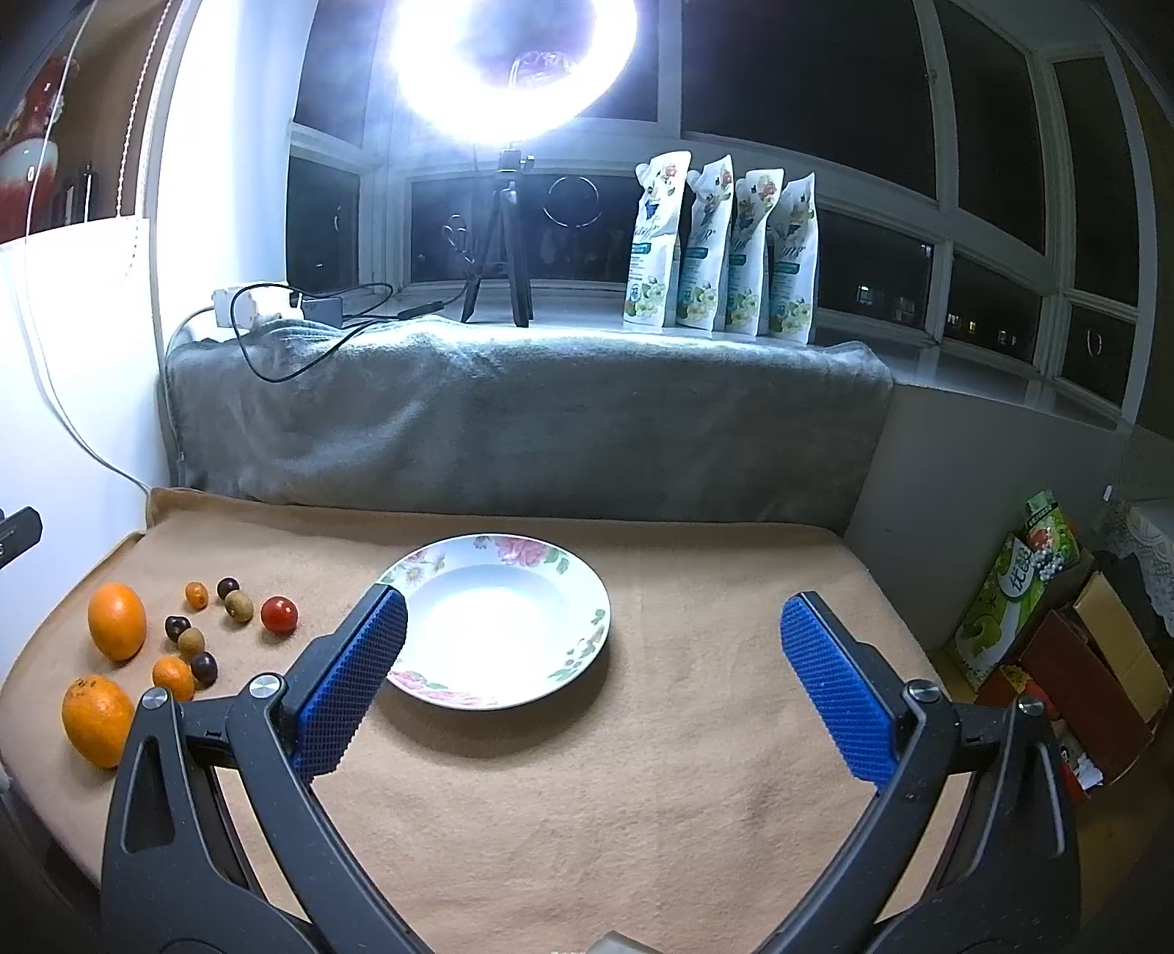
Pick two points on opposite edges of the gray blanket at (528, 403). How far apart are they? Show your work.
Physical size: about 17.3 cm
Opposite edges: (523, 515), (532, 327)
Size in the image = sqrt((532 - 523)^2 + (515 - 327)^2) = 188 px
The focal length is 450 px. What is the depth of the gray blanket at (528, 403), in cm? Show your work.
Depth = focal length * physical size / size in the image = 450 * 17.3 / 188 = 41.4 cm
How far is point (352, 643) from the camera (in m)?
0.080
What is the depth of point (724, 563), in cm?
39.6
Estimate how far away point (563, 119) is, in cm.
37.7
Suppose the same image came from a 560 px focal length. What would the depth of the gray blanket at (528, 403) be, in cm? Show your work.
Depth = focal length * physical size / size in the image = 560 * 17.3 / 188 = 51.5 cm
